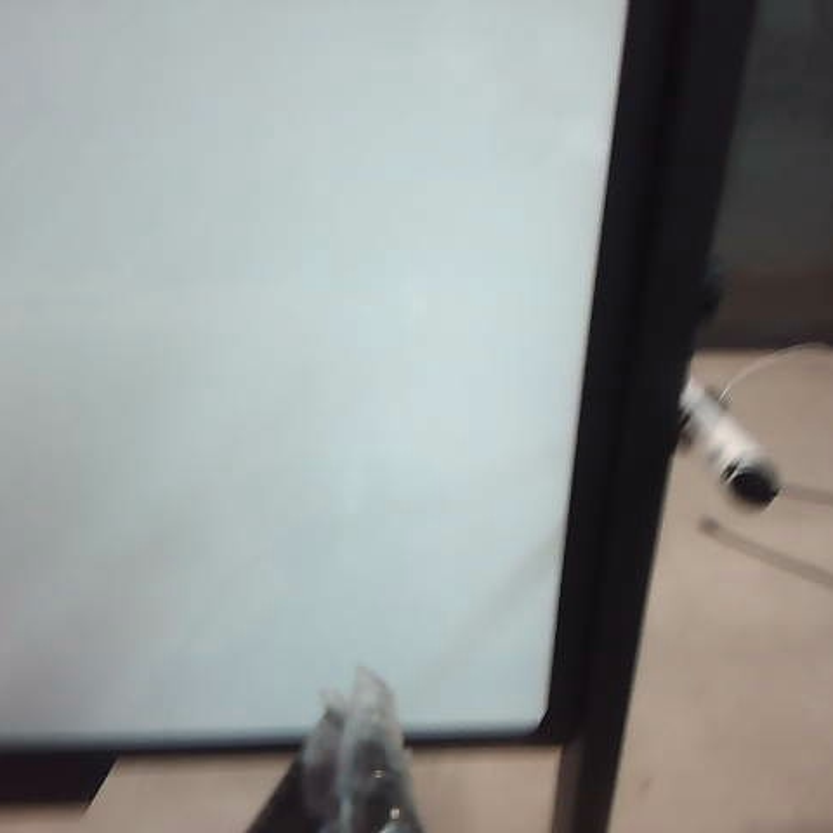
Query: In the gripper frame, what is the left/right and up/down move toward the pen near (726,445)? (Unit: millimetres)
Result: Right by 111 millimetres, then down by 71 millimetres
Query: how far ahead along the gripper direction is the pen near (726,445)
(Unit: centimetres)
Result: ~16.8 centimetres
